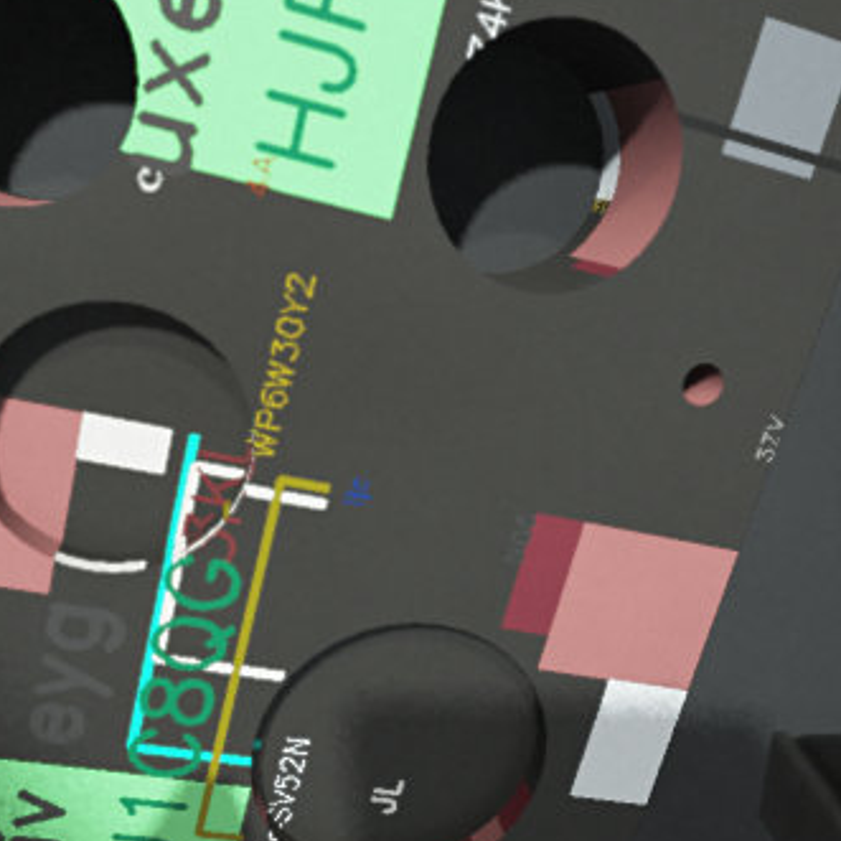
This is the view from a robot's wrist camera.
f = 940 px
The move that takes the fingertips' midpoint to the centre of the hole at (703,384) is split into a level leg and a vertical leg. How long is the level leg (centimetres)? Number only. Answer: 6.3
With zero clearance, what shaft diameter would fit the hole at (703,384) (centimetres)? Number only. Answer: 0.6
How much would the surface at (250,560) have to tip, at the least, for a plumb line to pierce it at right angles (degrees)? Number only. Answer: 0
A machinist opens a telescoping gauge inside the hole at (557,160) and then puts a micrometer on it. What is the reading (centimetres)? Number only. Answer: 3.5
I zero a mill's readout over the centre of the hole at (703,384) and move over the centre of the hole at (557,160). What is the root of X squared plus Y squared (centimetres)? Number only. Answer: 3.9
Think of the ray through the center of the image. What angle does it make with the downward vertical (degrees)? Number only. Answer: 19
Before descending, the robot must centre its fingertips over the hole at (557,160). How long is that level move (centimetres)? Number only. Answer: 5.9
